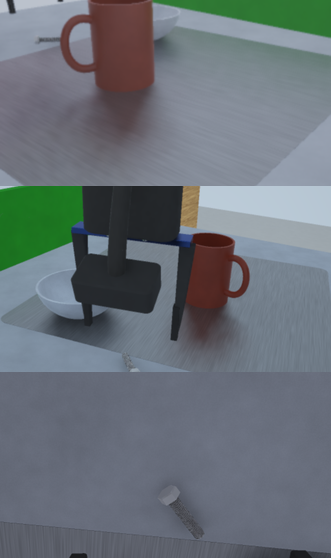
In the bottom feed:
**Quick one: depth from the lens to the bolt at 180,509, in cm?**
Roughly 15 cm.

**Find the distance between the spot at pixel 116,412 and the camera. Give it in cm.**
Maybe 13 cm.

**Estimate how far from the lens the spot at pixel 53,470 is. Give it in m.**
Somewhere near 0.14 m.

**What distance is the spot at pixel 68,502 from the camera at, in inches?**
I'd estimate 6 in.

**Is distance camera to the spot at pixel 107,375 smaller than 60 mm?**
Nope

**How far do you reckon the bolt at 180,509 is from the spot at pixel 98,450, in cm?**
Looks like 7 cm.

